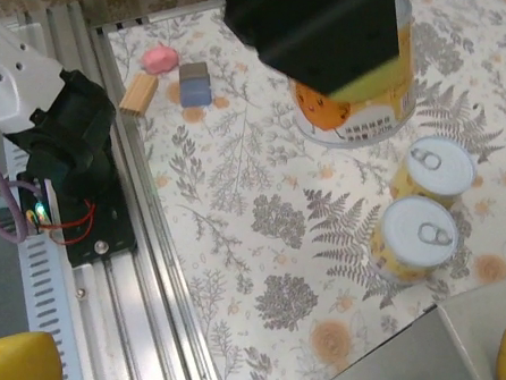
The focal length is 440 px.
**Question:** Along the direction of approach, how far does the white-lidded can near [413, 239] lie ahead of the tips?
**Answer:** 291 millimetres

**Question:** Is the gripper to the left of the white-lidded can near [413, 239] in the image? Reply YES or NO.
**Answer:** YES

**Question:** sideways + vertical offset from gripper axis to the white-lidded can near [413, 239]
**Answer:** right by 135 millimetres / down by 158 millimetres

